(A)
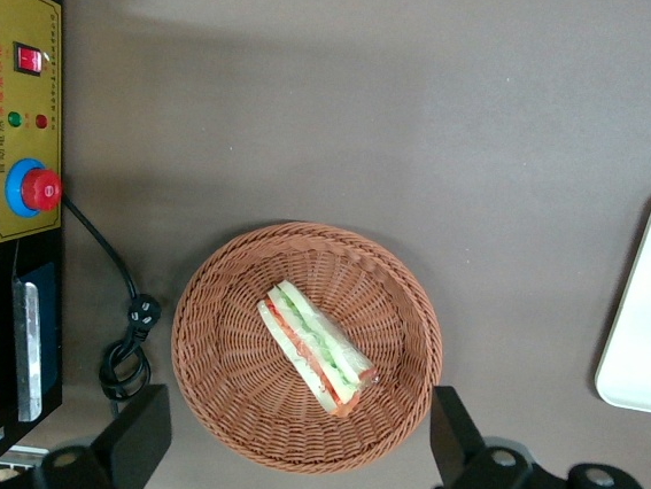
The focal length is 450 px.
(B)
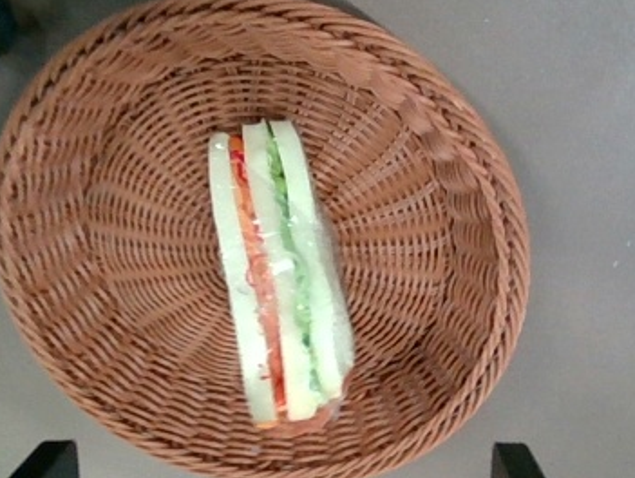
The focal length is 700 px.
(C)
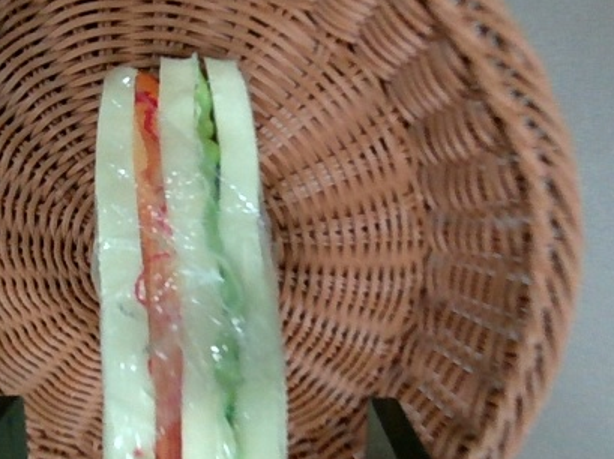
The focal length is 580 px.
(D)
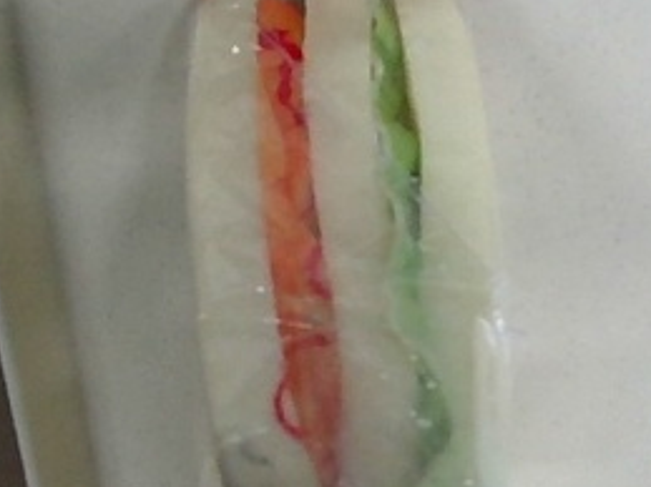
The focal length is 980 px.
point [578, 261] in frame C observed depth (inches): 7
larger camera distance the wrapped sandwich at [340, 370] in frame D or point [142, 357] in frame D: point [142, 357] in frame D
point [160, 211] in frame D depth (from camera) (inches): 8
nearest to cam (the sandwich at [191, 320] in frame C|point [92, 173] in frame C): sandwich at [191, 320] in frame C
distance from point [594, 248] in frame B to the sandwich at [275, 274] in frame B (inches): 8
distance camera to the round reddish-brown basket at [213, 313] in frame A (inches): 20
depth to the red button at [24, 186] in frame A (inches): 17
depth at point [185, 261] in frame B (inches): 17
